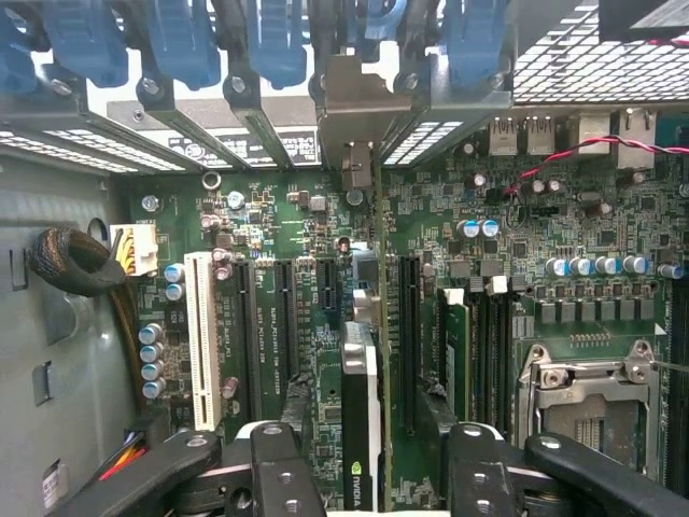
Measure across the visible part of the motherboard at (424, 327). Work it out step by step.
True size: about 26.9 cm
Edges: (146, 351), (671, 307)
Apparent size = sqrt((671 - 146)^2 + (351 - 307)^2) = 527 px
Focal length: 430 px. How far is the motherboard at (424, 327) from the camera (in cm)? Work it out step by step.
Distance from the camera = focal length * true size / apparent size = 430 * 26.9 / 527 = 21.9 cm
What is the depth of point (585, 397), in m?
0.217
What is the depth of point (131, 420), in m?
0.212
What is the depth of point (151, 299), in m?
0.210
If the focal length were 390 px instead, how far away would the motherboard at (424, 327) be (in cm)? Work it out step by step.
Distance from the camera = focal length * true size / apparent size = 390 * 26.9 / 527 = 19.9 cm
